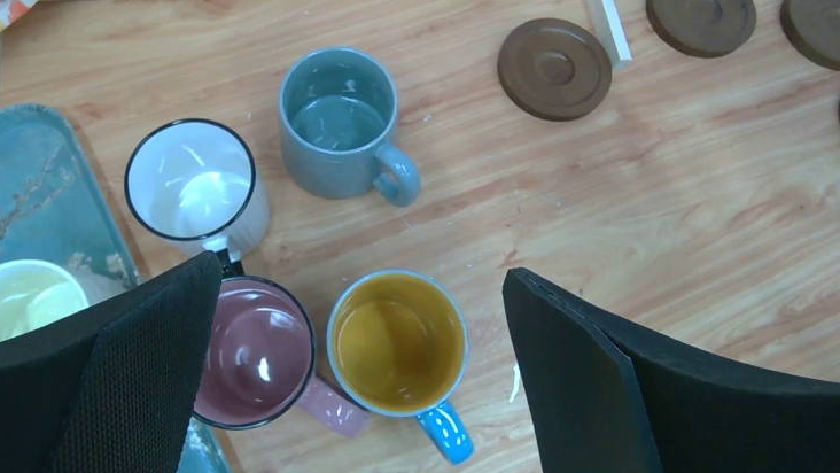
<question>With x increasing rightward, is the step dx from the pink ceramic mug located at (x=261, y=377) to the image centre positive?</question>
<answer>Yes.</answer>
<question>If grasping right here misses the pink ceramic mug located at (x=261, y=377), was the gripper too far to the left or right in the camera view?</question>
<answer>Right.</answer>
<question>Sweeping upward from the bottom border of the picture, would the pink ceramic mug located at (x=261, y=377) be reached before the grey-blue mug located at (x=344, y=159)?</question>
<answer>Yes.</answer>
